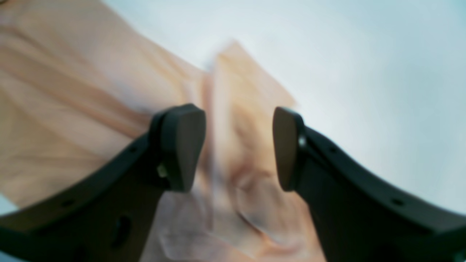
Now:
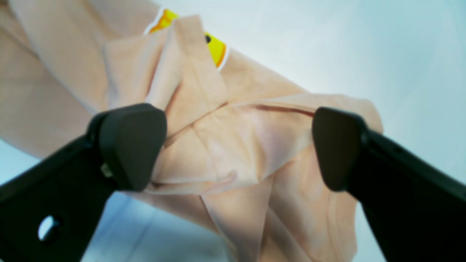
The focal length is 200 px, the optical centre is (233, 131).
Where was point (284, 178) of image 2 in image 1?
out of view
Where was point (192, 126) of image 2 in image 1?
out of view
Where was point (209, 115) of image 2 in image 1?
out of view
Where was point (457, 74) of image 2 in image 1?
out of view
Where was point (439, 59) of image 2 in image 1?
out of view
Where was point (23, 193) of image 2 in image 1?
on the gripper
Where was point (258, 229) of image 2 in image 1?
out of view
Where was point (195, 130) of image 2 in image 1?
out of view
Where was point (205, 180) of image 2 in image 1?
out of view
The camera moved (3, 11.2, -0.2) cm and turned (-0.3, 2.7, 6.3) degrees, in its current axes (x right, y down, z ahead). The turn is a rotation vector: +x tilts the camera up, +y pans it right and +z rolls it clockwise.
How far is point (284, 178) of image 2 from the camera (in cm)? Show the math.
Same point in image 1: out of view, so can't triangulate
Depth by eye ≈ 14.2 cm
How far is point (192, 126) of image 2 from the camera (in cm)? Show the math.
Same point in image 1: out of view, so can't triangulate
Depth by eye ≈ 13.3 cm
